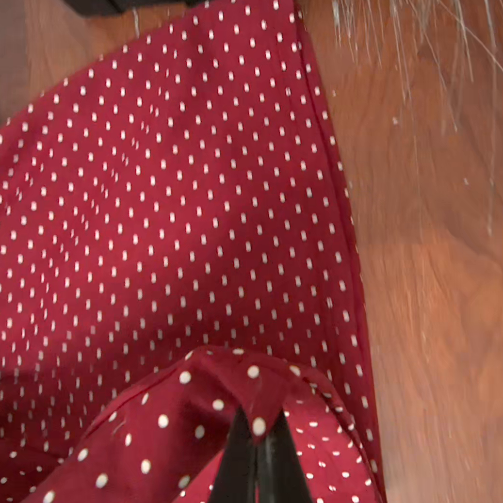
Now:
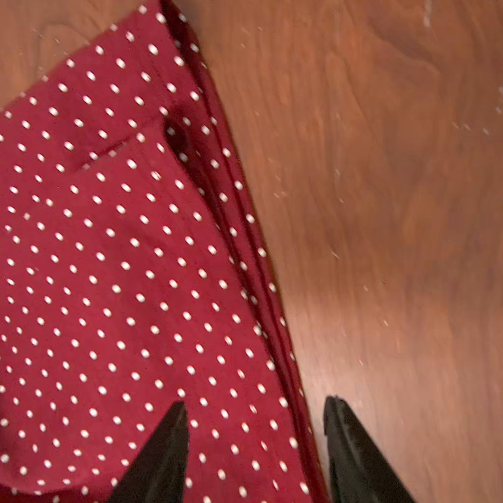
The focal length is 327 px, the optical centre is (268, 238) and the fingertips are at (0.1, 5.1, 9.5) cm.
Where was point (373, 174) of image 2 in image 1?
[452, 340]
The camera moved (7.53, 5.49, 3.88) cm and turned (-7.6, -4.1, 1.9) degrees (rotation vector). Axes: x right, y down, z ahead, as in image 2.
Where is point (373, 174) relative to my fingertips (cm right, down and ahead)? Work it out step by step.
In image 1: (452, 340)
Lens distortion: small, but non-square pixels can throw off triangulation
Depth: about 15.1 cm
Right of the camera: about 4.9 cm
Down from the camera: about -2.7 cm
From the fingertips = (right, down, depth) - fingertips = (4.9, -2.7, 15.1) - (0.1, 5.1, 9.5) = (4.8, -7.8, 5.6) cm
Between the fingers? no
